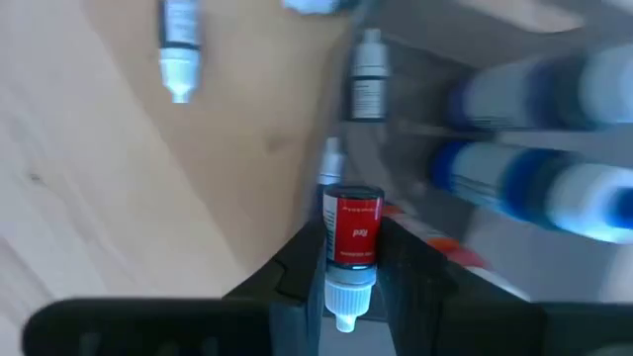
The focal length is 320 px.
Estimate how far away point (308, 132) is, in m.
0.186
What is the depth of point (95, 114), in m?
0.162
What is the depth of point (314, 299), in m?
0.066
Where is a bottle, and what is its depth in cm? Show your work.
Pixel: (174, 44)
Edge pixels: (160, 51), (199, 50)
Apparent span = √((199 - 160)² + (51 - 50)²) = 39 px
True span ≈ 1.8 cm
Depth = focal length × true span / apparent span = 320 × 1.8 / 39 = 14.8 cm
